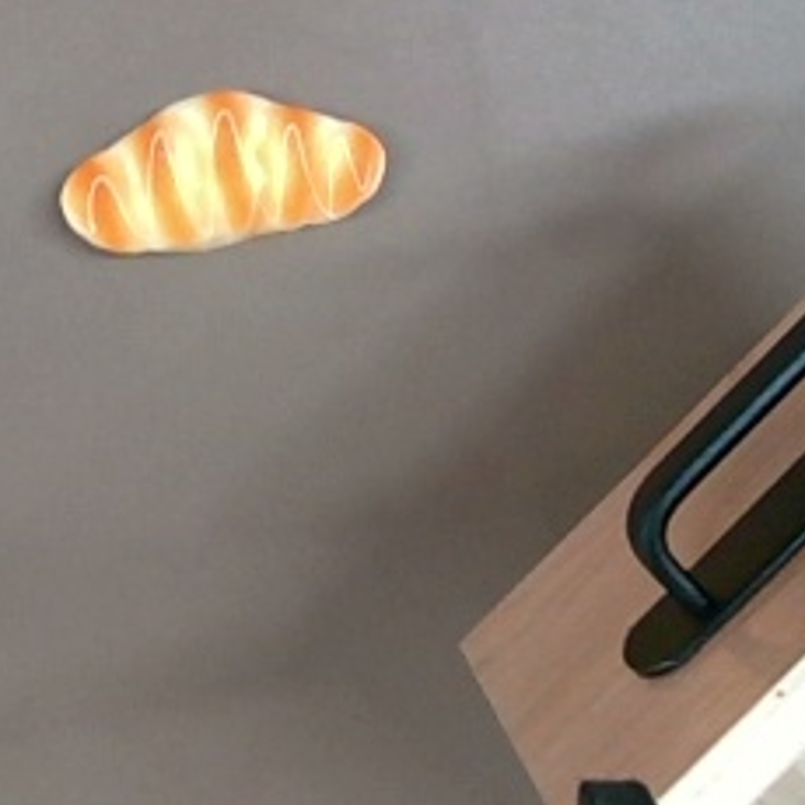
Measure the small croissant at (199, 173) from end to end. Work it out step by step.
Physical span ≈ 13.8 cm
Edge pixels: (59, 204), (377, 134)
Apparent span = √((377 − 59)² + (204 − 134)²) = 326 px
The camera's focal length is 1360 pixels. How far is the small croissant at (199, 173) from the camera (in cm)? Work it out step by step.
Distance from the camera = focal length × physical span ÷ apparent span = 1360 × 13.8 ÷ 326 = 57.6 cm
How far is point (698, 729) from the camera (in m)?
0.311
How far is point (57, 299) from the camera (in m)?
0.589
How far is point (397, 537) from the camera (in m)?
0.612
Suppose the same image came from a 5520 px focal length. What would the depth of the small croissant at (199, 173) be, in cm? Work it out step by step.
Distance from the camera = focal length × physical span ÷ apparent span = 5520 × 13.8 ÷ 326 = 233.7 cm
